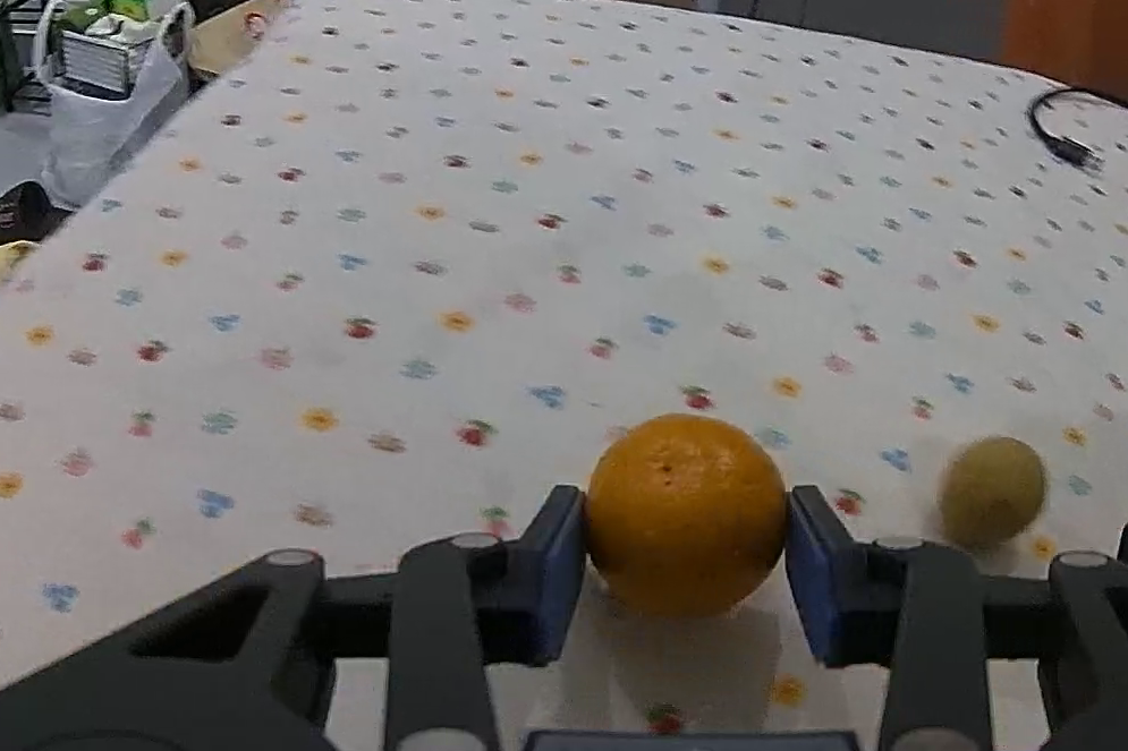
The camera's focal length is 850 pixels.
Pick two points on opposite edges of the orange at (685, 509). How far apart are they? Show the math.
Actual span ~ 3.5 cm
Edge pixels: (685, 415), (685, 616)
Span in the image = 616 - 415 = 201 px
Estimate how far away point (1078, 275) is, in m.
0.297
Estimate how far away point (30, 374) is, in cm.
16.8
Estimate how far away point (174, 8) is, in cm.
120.4
